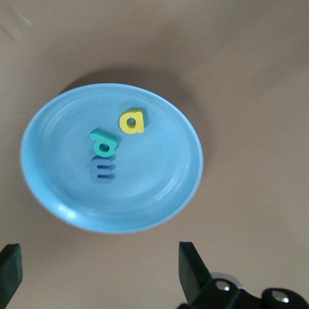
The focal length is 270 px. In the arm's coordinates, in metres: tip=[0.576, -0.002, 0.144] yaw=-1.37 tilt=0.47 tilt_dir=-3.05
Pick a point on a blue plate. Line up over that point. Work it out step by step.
Blue plate: at (171, 178)
Going straight down, the gripper lands at: (115, 131)
Error right in the image ≈ 0.065 m
Error up in the image ≈ -0.060 m
Image right, in the arm's axes = (cos(yaw), sin(yaw)) = (cos(-1.37), sin(-1.37)) = (0.199, -0.980)
Image up, in the arm's axes = (-sin(yaw), cos(yaw)) = (0.980, 0.199)
Move = error right × image right + error up × image up = 0.065 × (0.199, -0.980) + (-0.060) × (0.980, 0.199) = (-0.046, -0.076) m
Goal = tip + move = (0.576, -0.002) + (-0.046, -0.076) = (0.530, -0.078) m
Length of the move = √((-0.046)² + (-0.076)²) = 0.089 m
Lined up already (within 0.02 m)? 0.089 ≥ 0.02, so no
